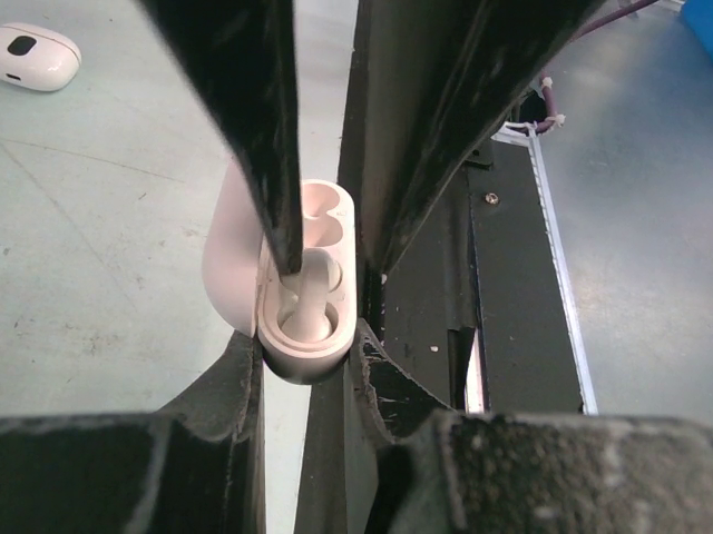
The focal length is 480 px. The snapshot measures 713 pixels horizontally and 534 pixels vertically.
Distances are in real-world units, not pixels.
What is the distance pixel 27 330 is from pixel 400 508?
9.34 inches

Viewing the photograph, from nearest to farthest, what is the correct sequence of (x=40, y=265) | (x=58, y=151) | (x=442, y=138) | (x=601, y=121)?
(x=442, y=138)
(x=40, y=265)
(x=58, y=151)
(x=601, y=121)

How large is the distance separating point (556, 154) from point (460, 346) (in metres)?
0.215

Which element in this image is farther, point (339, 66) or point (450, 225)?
point (339, 66)

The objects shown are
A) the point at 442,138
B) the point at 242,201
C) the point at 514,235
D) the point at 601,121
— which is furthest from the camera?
the point at 601,121

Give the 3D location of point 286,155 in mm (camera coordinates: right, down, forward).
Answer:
(-10, -16, 68)

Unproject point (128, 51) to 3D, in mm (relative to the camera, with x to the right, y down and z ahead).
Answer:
(-167, -158, 337)

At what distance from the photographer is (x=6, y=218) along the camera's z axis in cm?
24.1

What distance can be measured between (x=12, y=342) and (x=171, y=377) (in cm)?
7.4

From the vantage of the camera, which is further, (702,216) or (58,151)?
(702,216)

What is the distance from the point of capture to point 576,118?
0.441 metres

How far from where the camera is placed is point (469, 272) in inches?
12.07

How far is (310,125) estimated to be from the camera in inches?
13.70

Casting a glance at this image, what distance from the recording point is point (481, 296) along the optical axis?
296 mm

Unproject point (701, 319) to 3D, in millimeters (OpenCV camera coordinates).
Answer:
(233, 36, 339)

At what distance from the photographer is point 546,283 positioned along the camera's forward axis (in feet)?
1.041

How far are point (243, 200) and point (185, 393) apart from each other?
0.052m

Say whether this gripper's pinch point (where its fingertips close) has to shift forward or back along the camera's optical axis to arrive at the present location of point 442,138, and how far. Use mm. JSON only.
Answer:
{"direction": "back", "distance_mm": 81}

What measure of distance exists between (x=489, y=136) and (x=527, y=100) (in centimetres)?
8.4

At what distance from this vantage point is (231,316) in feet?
0.353

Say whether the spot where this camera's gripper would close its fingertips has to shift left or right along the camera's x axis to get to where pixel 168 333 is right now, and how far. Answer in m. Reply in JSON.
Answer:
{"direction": "left", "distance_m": 0.081}

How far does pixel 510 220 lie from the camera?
33.9cm

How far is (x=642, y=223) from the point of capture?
0.381 m

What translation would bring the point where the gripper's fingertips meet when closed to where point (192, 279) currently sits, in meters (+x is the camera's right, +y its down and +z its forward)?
(-0.076, -0.011, 0.105)

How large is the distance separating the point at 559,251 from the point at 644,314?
0.066m

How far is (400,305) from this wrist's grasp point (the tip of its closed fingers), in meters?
0.136

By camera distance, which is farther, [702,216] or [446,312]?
[702,216]
